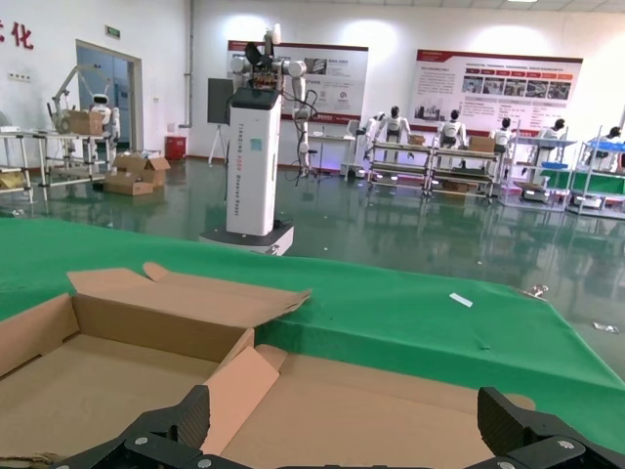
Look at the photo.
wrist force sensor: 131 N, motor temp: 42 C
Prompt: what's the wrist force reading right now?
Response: The wrist force sensor reads 131 N.

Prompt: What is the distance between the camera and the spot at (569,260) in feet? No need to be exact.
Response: 12 feet

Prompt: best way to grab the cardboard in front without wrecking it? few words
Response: Pinch one edge gently, don't crush it

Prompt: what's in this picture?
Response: A cardboard box sits on a green-covered table in front of a gripper, with a white robot on a base and several humanoid robots at workstations in the large room behind.

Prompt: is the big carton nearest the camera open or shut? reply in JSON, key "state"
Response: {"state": "open"}

